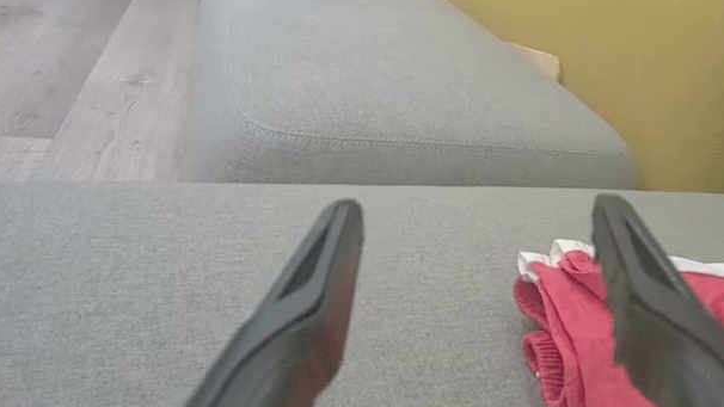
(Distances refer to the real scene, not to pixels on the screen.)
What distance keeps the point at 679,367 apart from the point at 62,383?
0.852ft

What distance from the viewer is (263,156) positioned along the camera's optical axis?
63.0cm

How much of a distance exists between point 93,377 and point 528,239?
27.6 centimetres

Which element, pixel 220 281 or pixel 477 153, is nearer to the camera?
pixel 220 281

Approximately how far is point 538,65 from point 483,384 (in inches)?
35.43

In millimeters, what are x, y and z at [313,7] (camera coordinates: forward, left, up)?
(970, 77, 322)

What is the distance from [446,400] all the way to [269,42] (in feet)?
2.114

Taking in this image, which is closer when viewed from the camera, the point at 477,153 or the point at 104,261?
the point at 104,261

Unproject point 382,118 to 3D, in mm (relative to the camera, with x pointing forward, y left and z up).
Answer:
(670, -25, 97)

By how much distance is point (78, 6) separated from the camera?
6.459 ft

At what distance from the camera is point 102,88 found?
145.5 centimetres

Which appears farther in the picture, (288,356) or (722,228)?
(722,228)

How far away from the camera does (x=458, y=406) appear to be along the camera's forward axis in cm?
27.2

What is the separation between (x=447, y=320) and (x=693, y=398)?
0.262 meters

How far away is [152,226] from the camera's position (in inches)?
14.95

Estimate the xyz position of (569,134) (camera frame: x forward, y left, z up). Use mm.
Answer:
(735, -272, 91)

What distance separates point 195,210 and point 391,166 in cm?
28.6

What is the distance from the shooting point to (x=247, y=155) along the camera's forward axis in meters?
0.634

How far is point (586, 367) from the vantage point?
0.245 meters

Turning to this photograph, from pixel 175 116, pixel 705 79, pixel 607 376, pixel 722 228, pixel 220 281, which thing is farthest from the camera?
pixel 175 116

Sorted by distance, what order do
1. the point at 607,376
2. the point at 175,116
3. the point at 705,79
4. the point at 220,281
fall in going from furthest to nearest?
the point at 175,116
the point at 705,79
the point at 220,281
the point at 607,376

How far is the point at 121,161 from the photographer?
1.172m

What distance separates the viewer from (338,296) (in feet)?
0.292
